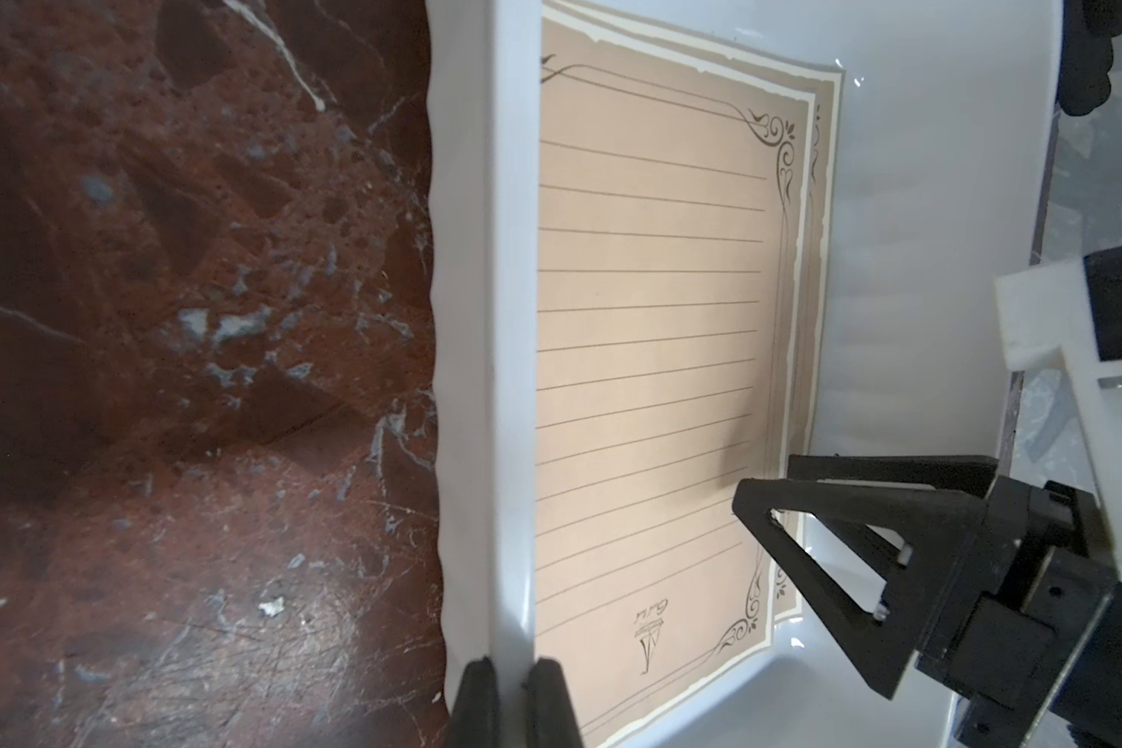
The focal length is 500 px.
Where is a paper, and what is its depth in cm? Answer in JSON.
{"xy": [684, 196], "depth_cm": 18.9}
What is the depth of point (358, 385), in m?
0.140
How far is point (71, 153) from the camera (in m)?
0.102
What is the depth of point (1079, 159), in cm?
46.3
